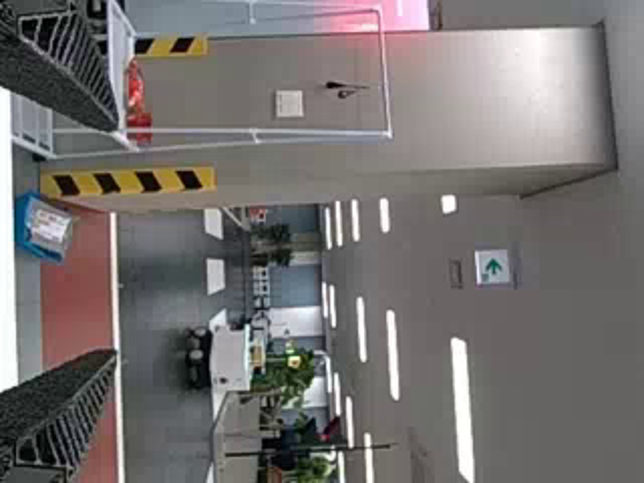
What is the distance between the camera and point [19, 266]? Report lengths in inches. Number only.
67.4
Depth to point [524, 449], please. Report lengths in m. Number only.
3.109
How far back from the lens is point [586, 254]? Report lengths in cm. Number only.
241.0
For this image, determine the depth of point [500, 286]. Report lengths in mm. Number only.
3331
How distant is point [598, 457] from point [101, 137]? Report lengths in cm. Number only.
299.4
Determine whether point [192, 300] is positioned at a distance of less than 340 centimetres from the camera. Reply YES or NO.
NO
